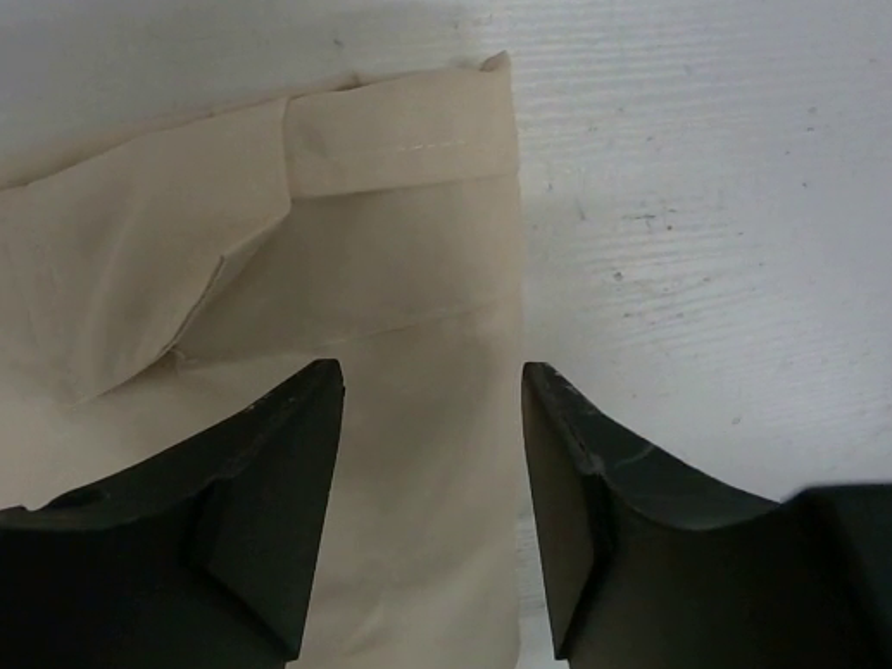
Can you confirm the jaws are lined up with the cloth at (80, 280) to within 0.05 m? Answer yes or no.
No.
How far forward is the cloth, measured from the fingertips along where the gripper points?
0.024 m.
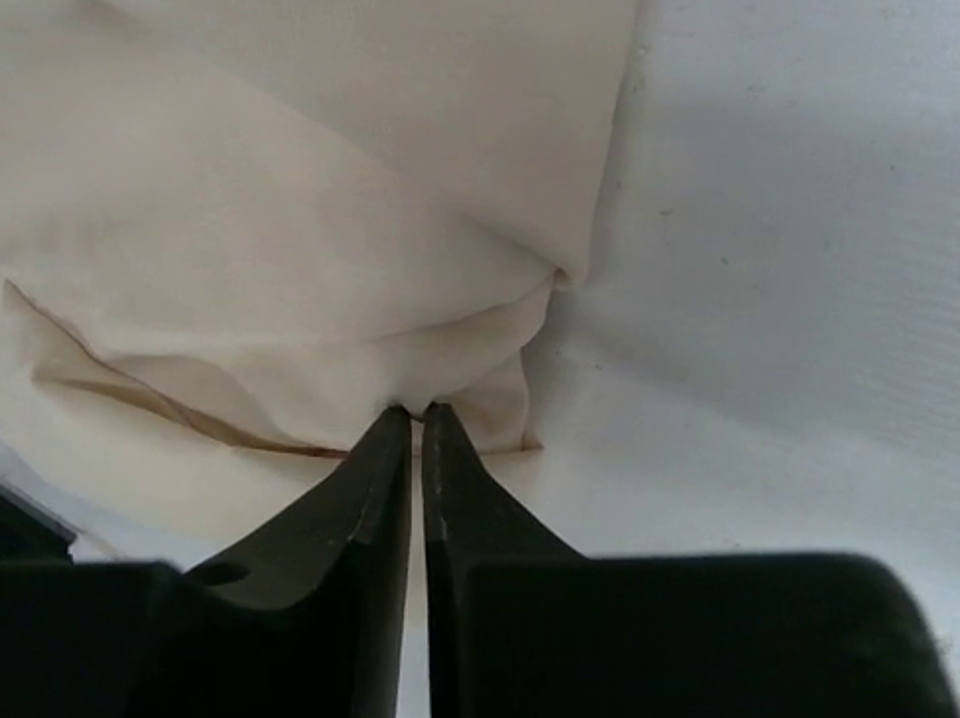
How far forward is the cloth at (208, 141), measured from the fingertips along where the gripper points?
0.053 m.
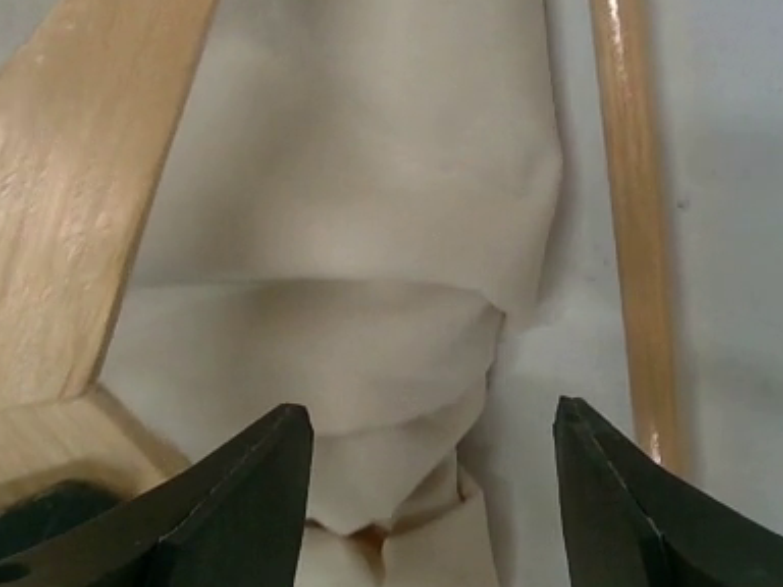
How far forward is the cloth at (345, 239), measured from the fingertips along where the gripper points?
0.054 m.
